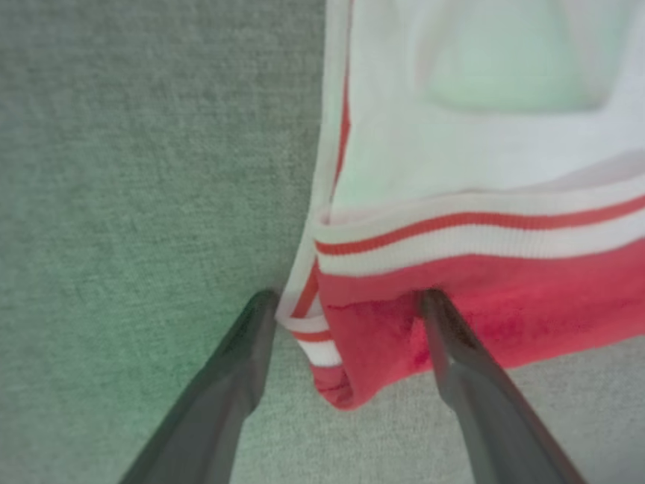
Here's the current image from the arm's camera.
What's the depth to point column 98, row 184? 3.1 inches.
the depth at point column 603, row 369? 4.8 inches.
how far between point column 483, row 42 and point column 259, row 160 2.0 inches.
Need depth of point column 483, row 42 from the camera. 2.8 inches.
How far is point column 558, row 223 from where the picture was taken? 3.5 inches.
From the camera, how far is point column 73, row 410? 3.9 inches.
Point column 89, row 334 — depth? 3.6 inches.
Say how far point column 558, row 223 is from point column 73, row 410. 5.5 inches.
